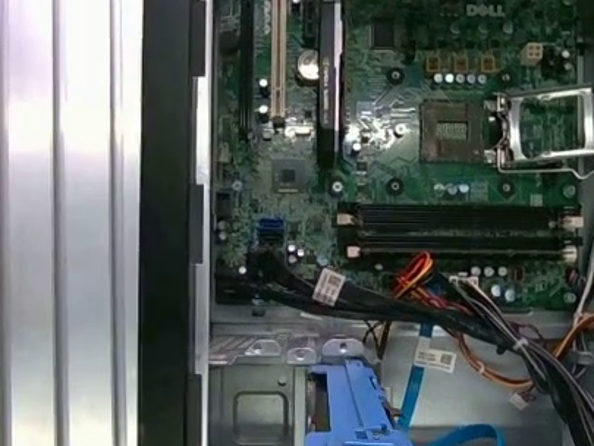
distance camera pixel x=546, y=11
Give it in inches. 15.9 inches
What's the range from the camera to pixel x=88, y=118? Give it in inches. 16.4 inches
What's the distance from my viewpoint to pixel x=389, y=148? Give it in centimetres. 39.5 centimetres
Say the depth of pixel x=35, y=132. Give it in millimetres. 416 millimetres
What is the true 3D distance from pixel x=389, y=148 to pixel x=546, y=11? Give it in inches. 5.7 inches
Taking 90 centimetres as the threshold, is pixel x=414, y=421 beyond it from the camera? no
